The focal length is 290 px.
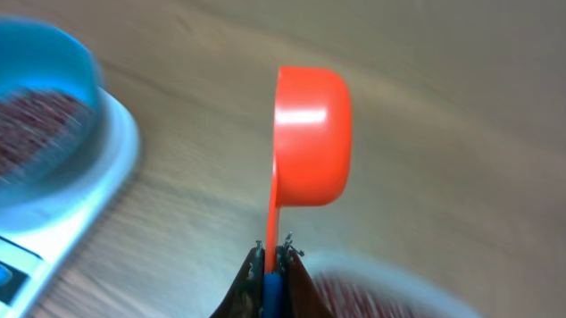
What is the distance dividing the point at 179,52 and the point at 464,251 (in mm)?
416

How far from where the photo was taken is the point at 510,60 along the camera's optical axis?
17.80 inches

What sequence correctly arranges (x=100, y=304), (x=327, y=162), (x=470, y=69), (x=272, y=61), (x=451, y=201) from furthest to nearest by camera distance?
(x=470, y=69) → (x=272, y=61) → (x=451, y=201) → (x=100, y=304) → (x=327, y=162)

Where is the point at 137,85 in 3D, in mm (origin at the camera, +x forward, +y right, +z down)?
(358, -181, -92)

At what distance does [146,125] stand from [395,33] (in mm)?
388

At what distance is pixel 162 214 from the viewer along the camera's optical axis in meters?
0.286

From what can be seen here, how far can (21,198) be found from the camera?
0.666 ft

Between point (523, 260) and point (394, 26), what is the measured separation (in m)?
0.362

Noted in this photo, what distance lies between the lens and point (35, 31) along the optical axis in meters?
0.248

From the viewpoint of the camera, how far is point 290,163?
10.3 cm

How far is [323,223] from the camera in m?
0.298

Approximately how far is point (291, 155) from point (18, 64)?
31.3 cm

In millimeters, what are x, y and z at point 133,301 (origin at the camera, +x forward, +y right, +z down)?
(248, -129, 123)

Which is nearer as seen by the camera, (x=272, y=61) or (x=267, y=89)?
(x=267, y=89)

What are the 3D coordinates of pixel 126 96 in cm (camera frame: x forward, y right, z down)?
(34.8, -19.0, -7.6)

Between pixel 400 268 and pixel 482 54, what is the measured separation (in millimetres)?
376

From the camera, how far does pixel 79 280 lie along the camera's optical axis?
0.251m

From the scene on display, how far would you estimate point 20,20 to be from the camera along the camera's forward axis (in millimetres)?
391

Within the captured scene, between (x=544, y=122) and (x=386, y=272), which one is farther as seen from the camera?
(x=544, y=122)

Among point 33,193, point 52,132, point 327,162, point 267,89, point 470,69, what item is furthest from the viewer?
point 470,69

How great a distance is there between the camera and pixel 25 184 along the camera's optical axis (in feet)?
0.627

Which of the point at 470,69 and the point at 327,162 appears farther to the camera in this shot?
the point at 470,69

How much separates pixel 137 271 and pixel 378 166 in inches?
10.66
